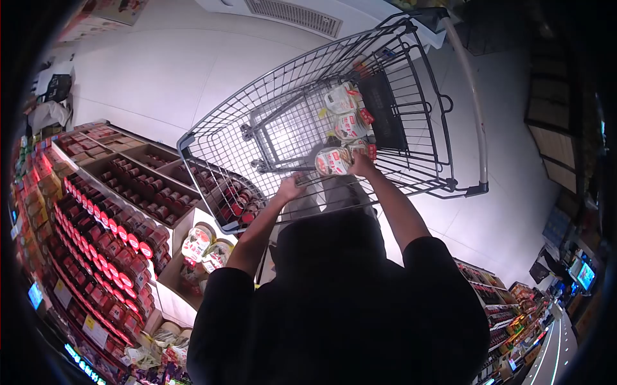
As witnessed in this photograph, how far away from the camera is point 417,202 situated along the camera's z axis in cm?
171.9

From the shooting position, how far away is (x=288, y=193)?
2.005 feet

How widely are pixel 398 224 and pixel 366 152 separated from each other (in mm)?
394

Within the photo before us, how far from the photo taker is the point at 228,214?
2.294ft

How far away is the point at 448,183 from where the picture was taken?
0.458 m

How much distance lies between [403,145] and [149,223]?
0.937 meters

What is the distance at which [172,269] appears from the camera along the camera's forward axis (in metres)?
0.631

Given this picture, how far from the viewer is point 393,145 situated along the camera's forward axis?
0.598 m

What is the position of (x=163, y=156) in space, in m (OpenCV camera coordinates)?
(-1.058, -0.312, 1.086)

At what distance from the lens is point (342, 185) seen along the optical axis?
725 millimetres

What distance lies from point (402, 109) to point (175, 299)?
100.7 cm

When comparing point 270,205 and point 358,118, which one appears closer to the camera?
point 270,205

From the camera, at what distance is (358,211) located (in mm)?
586

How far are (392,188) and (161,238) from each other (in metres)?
0.770

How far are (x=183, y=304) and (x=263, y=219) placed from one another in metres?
0.488

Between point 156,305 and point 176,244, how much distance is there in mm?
309

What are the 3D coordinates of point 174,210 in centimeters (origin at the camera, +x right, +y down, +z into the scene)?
(-66.9, 5.0, 78.5)

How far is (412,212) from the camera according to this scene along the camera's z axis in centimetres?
38.8

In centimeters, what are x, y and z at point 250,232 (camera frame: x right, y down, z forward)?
(-15.5, 7.9, 47.0)
